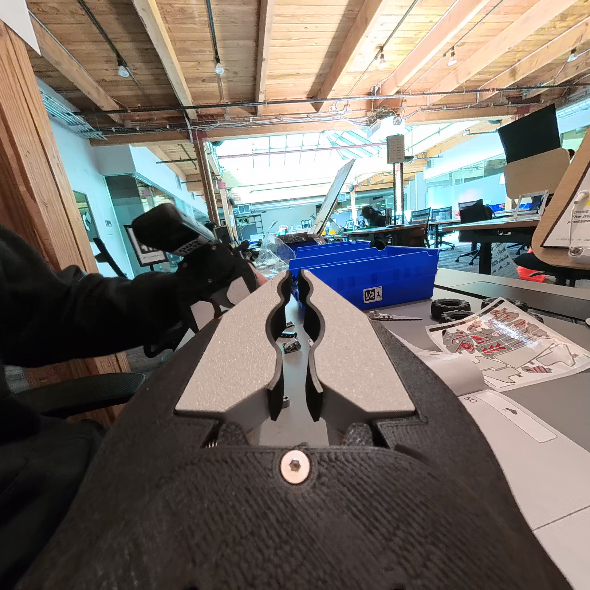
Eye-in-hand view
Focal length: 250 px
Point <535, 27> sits 331.8cm from the camera.
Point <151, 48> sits 309.2cm from the camera.
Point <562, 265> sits 32.4cm from the camera.
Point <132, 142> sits 432.0cm from the camera.
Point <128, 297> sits 36.1cm from the camera.
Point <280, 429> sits 22.4cm from the camera.
